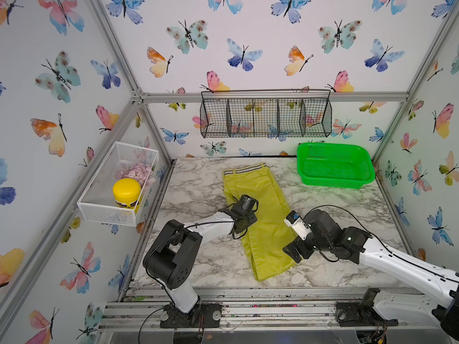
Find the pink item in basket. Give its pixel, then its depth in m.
(142, 173), 0.701 m
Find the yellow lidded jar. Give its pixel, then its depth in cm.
(126, 191), 64.3 cm
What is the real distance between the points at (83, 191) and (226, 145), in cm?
70.9
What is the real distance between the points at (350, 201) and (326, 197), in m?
0.119
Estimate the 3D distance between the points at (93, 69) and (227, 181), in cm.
66.7
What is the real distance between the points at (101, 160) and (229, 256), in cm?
57.0
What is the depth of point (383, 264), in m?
0.494
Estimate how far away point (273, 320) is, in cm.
74.6
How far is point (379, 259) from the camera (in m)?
0.498
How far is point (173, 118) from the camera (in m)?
1.052
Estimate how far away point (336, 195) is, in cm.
108.7
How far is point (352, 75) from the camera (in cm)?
91.8
